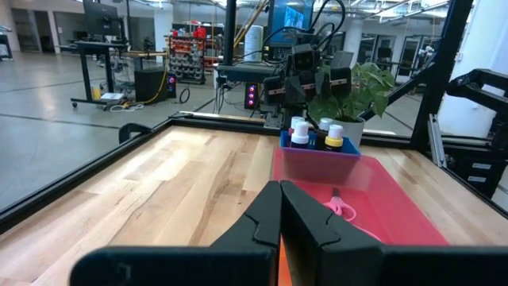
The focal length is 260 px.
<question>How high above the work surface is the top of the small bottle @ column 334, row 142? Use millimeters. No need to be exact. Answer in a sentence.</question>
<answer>It reaches 100 millimeters.</answer>
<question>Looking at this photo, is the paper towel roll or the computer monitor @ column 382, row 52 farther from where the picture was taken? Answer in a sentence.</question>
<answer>The farther one is the computer monitor.</answer>
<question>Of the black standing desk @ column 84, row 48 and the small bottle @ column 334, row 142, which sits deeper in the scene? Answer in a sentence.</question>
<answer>The farther one is the black standing desk.</answer>
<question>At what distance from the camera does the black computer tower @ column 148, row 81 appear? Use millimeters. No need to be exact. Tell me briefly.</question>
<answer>Around 4499 millimeters.</answer>
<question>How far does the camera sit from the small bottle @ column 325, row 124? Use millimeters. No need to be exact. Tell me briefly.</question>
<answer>Maybe 583 millimeters.</answer>
